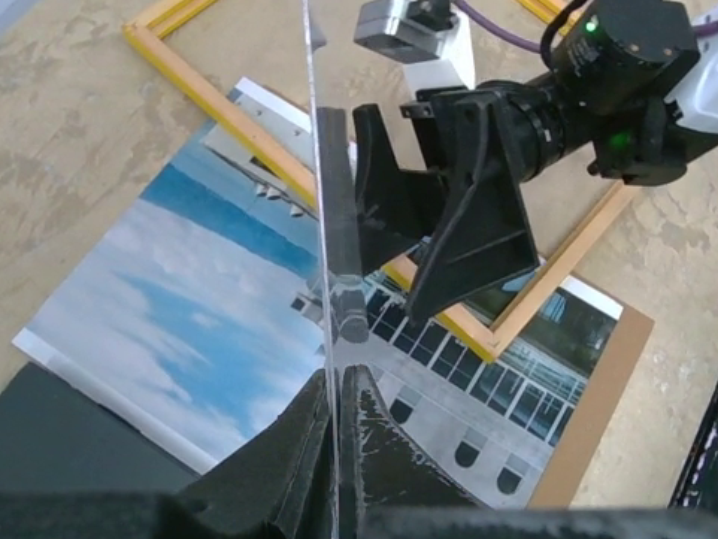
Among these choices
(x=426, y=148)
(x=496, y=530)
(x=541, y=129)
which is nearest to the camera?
(x=496, y=530)

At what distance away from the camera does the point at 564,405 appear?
50.7 cm

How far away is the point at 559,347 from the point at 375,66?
30.8 centimetres

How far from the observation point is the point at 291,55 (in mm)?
605

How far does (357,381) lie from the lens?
0.421ft

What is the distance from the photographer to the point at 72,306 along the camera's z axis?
50.5 cm

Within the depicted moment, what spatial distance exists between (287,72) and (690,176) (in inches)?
15.43

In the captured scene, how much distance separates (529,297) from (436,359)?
0.296 feet

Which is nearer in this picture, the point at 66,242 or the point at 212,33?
the point at 66,242

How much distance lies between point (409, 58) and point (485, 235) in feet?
0.38

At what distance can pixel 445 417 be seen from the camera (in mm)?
499

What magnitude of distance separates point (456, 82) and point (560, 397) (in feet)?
0.89

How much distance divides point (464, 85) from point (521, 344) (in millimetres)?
236

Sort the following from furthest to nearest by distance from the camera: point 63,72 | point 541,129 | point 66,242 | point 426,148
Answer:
point 63,72 → point 66,242 → point 426,148 → point 541,129

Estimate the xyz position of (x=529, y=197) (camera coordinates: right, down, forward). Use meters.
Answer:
(0.154, -0.065, 0.575)

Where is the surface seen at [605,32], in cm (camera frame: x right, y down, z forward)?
(13.3, -12.8, 34.1)

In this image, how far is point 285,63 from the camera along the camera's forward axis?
60.2cm

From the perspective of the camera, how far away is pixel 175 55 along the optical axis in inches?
22.50

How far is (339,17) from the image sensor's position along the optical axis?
0.63m

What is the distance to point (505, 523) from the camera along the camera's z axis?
0.03 m

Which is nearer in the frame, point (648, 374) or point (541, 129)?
point (541, 129)

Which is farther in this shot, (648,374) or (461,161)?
(648,374)

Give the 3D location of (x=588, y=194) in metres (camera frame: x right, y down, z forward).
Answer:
(0.210, -0.068, 0.580)
